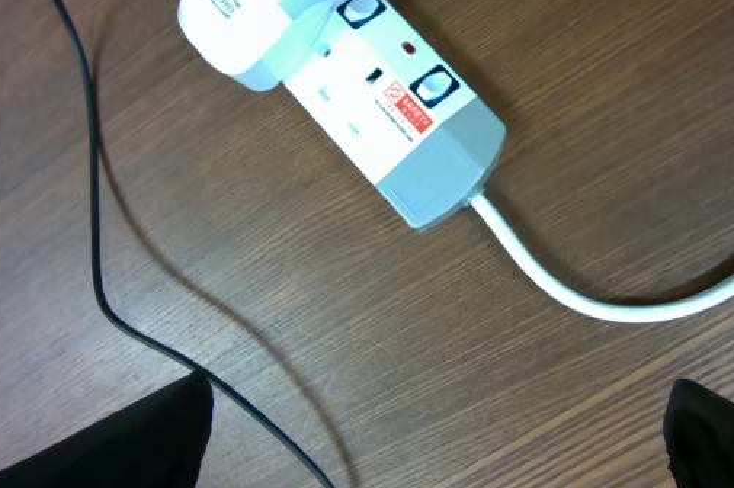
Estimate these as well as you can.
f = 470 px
What is the projected distance from the fingertips to the white socket at pixel (400, 99) along the approach direction? Measure in centimetres. around 15.3 cm
If you want to line up with the white adapter at pixel (246, 26), is it a left or a right move? left
My fingers vs the white socket at pixel (400, 99): how far apart, left to right? Measure in centimetres. left by 1.9 cm
What's the distance to the white adapter at pixel (246, 26) from the camera position? Measure in centimetres. around 19.6 cm
